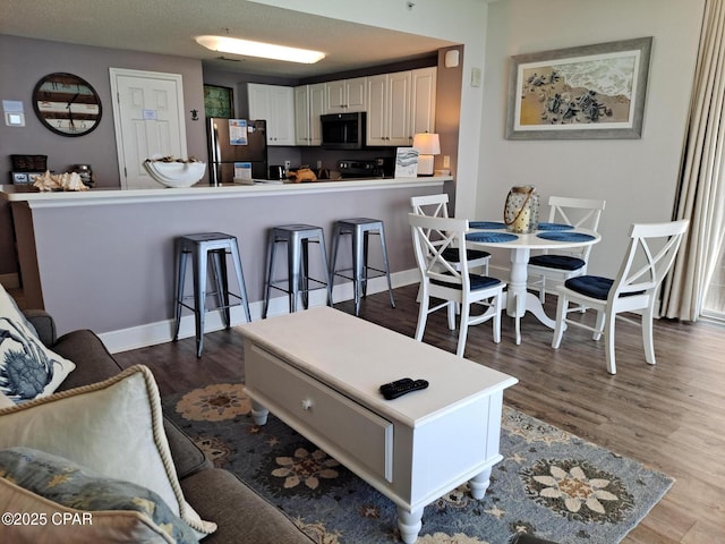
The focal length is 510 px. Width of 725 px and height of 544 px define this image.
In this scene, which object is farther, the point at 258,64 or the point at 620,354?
the point at 258,64

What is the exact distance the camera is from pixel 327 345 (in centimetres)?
220

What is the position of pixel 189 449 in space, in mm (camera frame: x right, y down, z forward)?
(-460, 472, 1363)

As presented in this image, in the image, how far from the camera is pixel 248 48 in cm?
409

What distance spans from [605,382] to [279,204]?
260cm

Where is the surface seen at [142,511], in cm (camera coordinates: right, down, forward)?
(-29, 32, 68)

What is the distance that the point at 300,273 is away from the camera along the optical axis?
4.23 metres

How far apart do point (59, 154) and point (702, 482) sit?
5.61 meters

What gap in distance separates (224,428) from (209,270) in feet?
5.23

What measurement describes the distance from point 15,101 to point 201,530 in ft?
16.7

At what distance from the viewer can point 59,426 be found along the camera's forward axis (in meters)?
0.89

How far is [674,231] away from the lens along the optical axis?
3068mm

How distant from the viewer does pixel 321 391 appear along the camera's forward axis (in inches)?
77.3

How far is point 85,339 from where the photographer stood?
2.15 m

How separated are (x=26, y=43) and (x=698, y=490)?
5940 mm

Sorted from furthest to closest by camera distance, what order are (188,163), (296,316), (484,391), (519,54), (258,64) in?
(258,64) > (519,54) > (188,163) > (296,316) > (484,391)

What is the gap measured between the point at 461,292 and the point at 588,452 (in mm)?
1271

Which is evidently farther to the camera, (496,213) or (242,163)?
(242,163)

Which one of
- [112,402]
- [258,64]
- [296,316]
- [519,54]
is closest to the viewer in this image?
[112,402]

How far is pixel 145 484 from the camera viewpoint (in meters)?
0.93

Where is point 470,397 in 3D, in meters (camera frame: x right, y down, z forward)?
(0.37, 0.43, 1.76)

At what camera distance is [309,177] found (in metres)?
5.37

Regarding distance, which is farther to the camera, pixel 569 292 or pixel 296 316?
pixel 569 292
